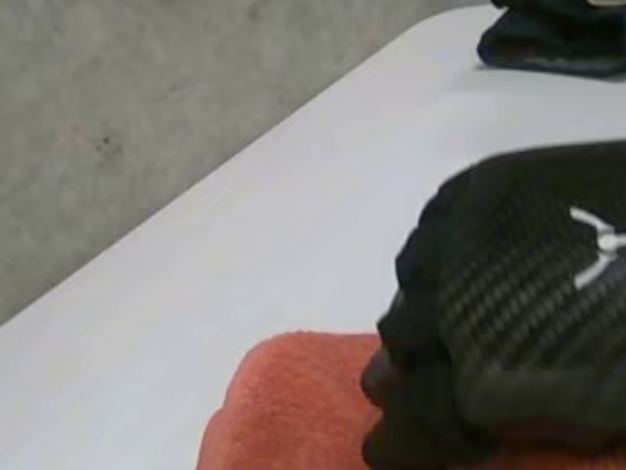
Where along the depth axis is the spot at pixel <87, 206>, counting from the camera in inches?
29.2 in
Looking at this photo, what's the depth of the spot at pixel <407, 193> in inches?
24.0 in
Along the viewing direction, how far away is the spot at pixel <10, 256> in inches?
27.7 in
Give an estimate of the distance between the spot at pixel <401, 12> and the spot at pixel <538, 82>. Answer in inches.
13.0 in
How far is the spot at pixel <209, 132> located from the spot at pixel <622, 64> in inches?
14.7 in
What's the distance from my viewpoint to the spot at pixel <622, 64> in inches?
24.7 in
How much distance separates the camera from the spot at pixel <401, 12> in inches?
38.7 in
